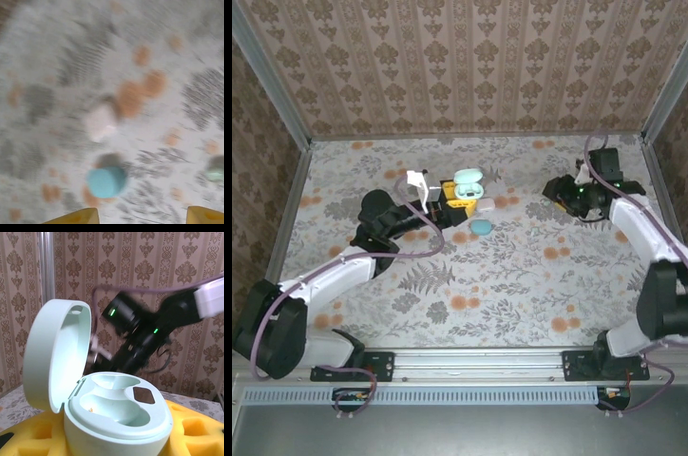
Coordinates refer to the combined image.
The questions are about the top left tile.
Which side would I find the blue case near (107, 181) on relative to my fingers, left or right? Left.
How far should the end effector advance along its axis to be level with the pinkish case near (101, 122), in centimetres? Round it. 20 centimetres.
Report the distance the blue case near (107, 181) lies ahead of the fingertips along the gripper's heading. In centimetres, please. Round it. 16 centimetres.
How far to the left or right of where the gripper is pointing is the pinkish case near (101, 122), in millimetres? 51 millimetres to the left.
